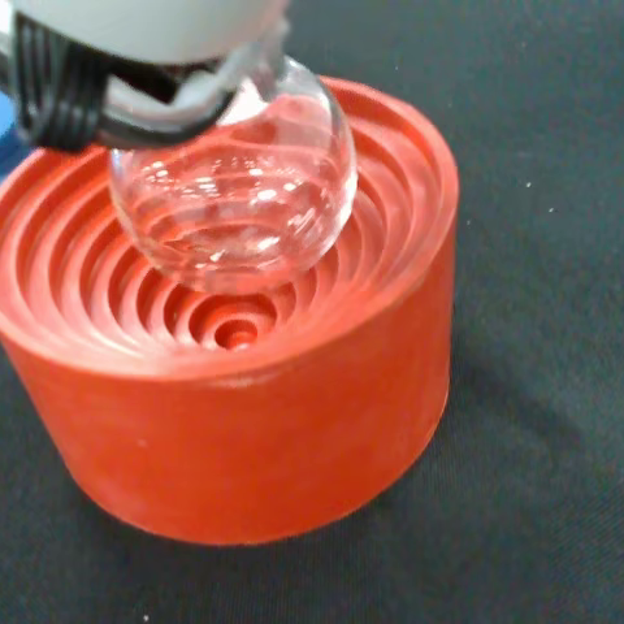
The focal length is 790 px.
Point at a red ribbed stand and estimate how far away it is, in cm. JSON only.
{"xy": [229, 390], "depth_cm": 12.4}
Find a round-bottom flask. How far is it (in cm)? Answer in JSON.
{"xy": [234, 190], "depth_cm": 14.4}
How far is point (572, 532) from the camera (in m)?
0.15
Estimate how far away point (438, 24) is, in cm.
29.4
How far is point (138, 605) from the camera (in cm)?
15.1
